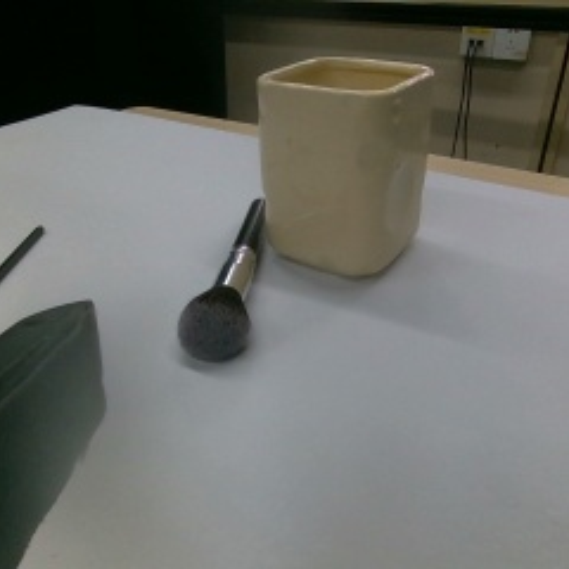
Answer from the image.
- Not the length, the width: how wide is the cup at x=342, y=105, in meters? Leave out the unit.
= 0.093
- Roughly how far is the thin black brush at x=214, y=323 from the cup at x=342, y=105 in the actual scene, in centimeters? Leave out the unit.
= 12.1
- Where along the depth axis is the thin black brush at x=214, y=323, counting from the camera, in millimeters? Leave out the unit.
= 241
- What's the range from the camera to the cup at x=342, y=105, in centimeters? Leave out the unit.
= 24.9
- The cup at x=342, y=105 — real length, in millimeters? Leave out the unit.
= 134
